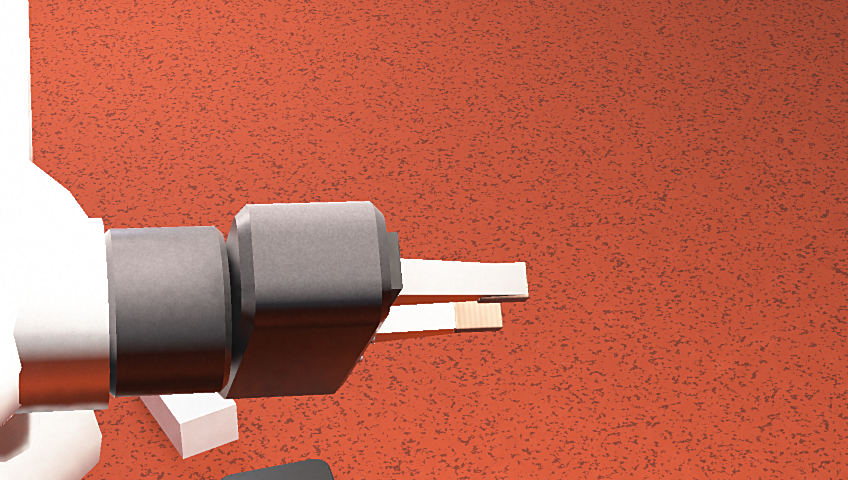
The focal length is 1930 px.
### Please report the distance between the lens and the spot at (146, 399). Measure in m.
around 1.361 m

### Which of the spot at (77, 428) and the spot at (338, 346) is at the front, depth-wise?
the spot at (338, 346)

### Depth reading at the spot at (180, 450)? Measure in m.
around 1.322 m

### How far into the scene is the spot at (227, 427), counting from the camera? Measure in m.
around 1.327 m

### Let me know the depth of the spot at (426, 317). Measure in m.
around 0.864 m

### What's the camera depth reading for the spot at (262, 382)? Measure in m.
around 0.849 m

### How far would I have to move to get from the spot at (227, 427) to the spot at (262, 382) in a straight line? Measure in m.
around 0.487 m

